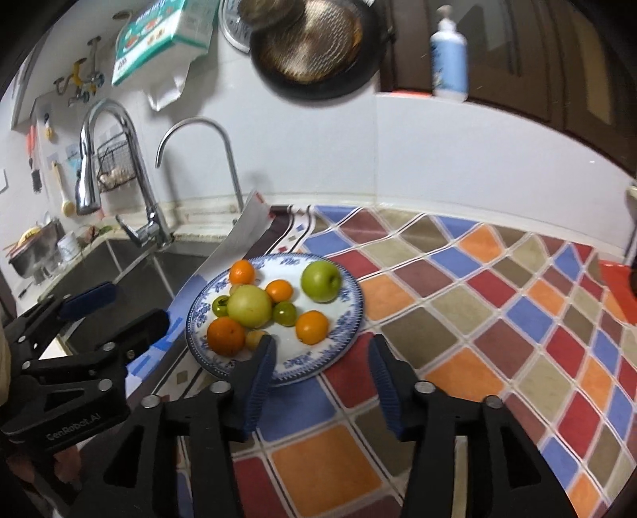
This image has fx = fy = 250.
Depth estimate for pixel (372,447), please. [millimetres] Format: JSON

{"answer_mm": 161}

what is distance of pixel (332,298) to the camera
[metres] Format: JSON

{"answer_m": 0.291}

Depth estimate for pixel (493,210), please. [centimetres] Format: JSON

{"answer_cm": 36.4}

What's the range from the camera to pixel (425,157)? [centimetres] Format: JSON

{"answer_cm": 35.4}

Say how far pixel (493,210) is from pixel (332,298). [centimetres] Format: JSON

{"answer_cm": 34.7}

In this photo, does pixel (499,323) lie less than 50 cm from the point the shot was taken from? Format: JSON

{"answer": true}

